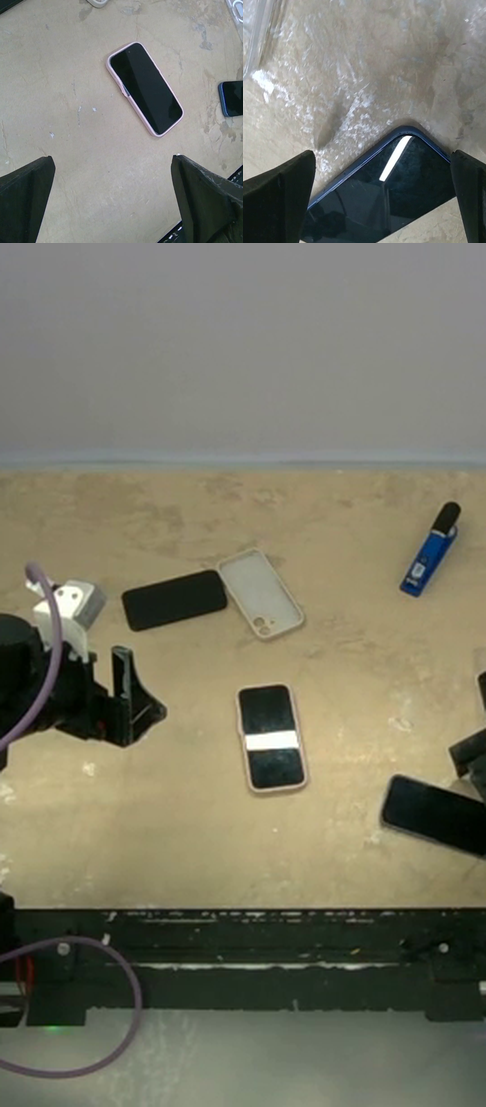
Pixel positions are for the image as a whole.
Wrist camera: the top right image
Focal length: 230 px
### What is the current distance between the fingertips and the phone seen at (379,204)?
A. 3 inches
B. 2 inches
B. 2 inches

